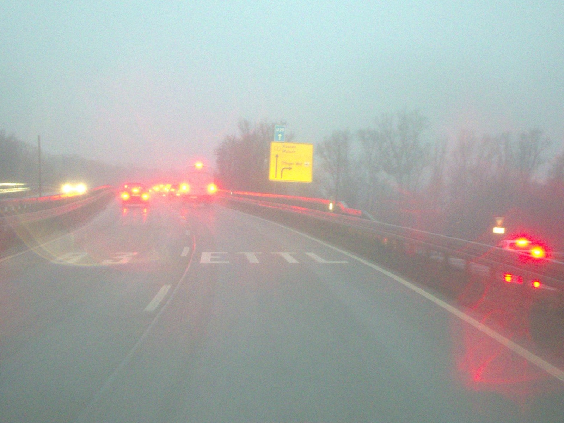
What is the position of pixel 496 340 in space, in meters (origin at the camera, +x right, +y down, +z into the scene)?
(2.20, 1.32, 12.38)

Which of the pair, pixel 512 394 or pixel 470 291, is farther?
pixel 470 291

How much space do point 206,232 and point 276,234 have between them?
4.06m

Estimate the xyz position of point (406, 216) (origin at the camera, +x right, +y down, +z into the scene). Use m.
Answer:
(7.17, 0.28, 69.17)

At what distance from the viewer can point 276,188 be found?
69452 mm

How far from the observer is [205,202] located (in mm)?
69291

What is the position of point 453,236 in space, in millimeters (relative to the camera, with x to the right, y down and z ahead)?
(10756, 1556, 75503)

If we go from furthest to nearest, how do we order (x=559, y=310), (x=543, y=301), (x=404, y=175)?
(x=404, y=175) → (x=543, y=301) → (x=559, y=310)

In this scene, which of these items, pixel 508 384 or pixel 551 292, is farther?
pixel 551 292

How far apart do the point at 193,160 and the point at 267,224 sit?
5.57 metres

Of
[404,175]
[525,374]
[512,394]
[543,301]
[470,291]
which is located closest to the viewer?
[512,394]

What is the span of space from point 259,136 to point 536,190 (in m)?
18.1

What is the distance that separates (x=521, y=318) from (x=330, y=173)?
5554 cm

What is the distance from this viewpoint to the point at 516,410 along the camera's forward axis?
847 centimetres

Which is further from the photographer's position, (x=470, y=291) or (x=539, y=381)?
(x=470, y=291)

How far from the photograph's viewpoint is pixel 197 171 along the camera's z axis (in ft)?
227

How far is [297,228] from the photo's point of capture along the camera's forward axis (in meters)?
69.4

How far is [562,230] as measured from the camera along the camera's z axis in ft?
243

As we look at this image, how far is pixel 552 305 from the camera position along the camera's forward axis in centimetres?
1596

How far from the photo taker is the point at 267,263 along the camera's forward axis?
69.4 meters

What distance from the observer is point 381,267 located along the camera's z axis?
69.2 m

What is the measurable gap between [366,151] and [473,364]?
58.9 meters

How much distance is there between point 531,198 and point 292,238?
52.1 feet
